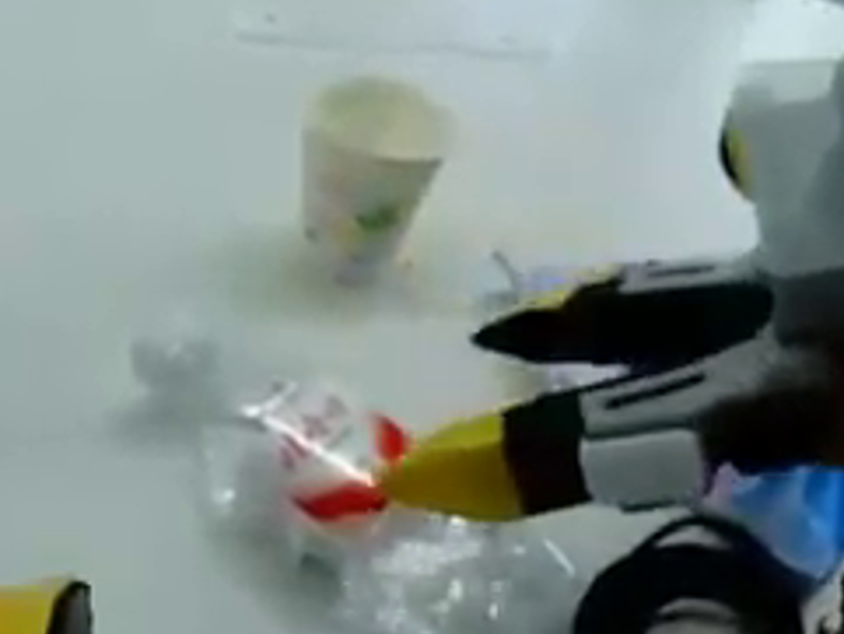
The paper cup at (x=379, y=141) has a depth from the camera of 34.8 cm.
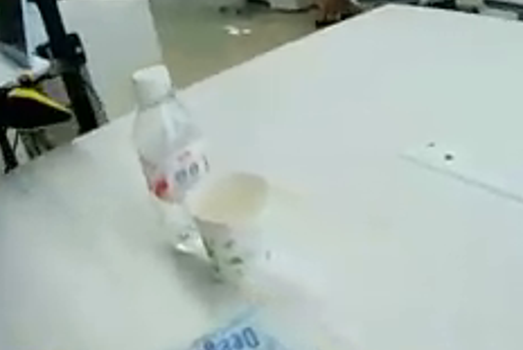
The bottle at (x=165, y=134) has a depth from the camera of 40.4 cm.
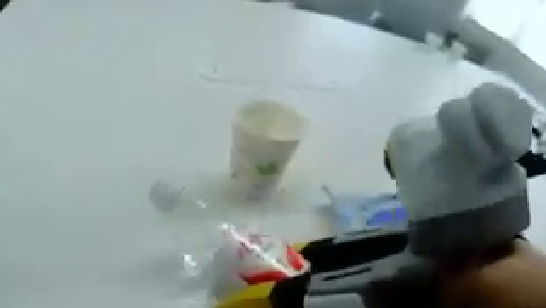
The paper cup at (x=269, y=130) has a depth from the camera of 35.0 cm.
